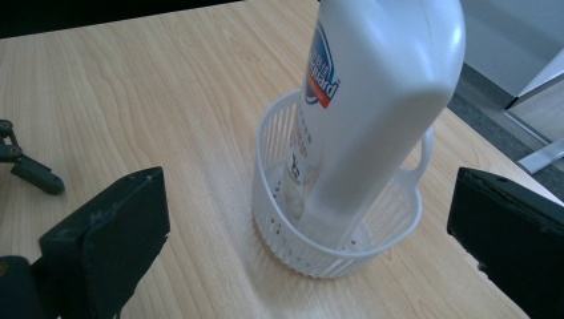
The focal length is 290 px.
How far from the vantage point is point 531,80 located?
128.9cm

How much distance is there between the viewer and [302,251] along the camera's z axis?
186mm

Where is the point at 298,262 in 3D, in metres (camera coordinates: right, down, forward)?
(0.013, 0.077, 0.215)

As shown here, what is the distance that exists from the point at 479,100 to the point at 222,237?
1602 millimetres

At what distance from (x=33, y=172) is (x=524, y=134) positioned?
5.570 feet

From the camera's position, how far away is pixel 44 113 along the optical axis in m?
0.318

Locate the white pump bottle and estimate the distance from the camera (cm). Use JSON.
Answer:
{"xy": [379, 100], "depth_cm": 10.4}

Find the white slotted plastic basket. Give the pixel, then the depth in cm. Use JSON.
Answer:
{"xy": [331, 255], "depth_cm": 16.5}

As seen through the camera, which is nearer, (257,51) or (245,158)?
(245,158)

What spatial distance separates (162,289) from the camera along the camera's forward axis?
224 millimetres

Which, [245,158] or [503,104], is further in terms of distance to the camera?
[503,104]

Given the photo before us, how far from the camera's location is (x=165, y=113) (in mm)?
335

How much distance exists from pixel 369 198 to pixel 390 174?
0.025m

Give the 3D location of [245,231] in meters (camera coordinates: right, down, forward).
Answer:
(-0.032, 0.065, 0.258)

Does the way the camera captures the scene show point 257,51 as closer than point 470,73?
Yes

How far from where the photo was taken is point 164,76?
375 millimetres

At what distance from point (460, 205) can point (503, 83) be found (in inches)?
66.50

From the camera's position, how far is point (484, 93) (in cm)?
145.2

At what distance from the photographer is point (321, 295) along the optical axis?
23.2 cm
